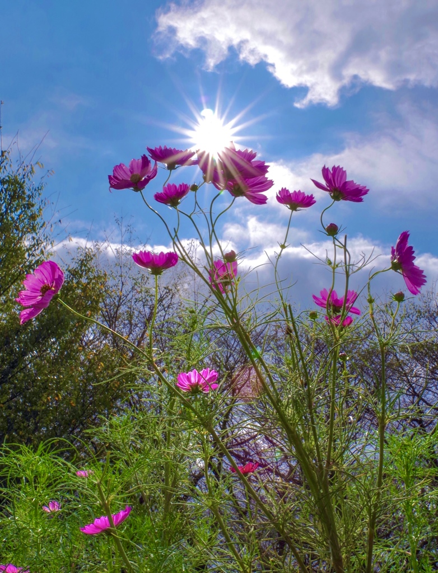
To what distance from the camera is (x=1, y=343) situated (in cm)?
452

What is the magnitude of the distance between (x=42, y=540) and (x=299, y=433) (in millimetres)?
679

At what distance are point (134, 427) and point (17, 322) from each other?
3.80 metres

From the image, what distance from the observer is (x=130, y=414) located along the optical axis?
123 centimetres

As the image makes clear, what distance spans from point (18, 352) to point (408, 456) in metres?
4.33

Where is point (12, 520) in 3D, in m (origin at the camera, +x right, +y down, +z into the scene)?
(-0.49, 0.55, 1.04)

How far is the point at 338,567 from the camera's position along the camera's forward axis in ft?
2.30

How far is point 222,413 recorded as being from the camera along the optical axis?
802mm

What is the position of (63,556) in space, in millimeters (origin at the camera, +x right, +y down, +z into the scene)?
(-344, 599, 983)

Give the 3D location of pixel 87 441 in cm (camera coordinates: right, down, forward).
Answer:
(-139, 164, 468)

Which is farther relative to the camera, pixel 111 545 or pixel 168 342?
pixel 168 342

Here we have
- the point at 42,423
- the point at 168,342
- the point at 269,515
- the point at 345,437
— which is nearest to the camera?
the point at 269,515

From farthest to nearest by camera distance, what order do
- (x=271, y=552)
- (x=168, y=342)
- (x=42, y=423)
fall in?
(x=42, y=423), (x=168, y=342), (x=271, y=552)

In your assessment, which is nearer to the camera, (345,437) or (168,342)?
(345,437)

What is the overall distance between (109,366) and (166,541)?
3.89 meters

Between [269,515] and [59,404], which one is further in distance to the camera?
[59,404]

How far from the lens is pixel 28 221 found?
5.25m

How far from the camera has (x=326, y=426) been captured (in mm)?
948

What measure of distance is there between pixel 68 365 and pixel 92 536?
4.04 metres

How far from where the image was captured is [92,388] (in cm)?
468

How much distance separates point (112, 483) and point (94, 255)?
17.0 feet

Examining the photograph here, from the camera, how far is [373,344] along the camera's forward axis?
99cm

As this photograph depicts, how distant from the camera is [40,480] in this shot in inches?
43.7
